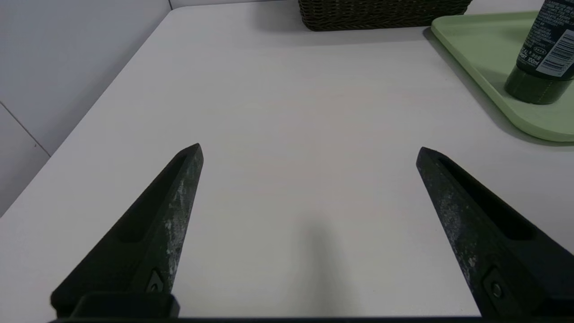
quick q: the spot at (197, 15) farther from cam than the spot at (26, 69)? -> Yep
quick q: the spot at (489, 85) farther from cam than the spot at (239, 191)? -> Yep
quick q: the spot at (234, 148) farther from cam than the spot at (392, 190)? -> Yep
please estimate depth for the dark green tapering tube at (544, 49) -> 25.3 centimetres
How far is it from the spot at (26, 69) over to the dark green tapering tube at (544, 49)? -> 46.2 centimetres
